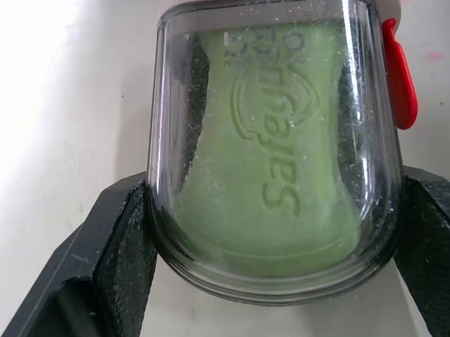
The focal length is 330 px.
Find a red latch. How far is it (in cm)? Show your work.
Pixel: (397, 84)
Endpoints: (389, 19), (409, 127)
Apparent size = √((409 - 389)² + (127 - 19)²) = 110 px
True size ≈ 3.1 cm
Depth = focal length · true size / apparent size = 330 · 3.1 / 110 = 9.3 cm
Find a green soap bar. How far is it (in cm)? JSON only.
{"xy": [269, 168], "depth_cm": 7.4}
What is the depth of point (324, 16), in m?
0.08
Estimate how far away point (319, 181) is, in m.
0.07
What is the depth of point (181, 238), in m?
0.08
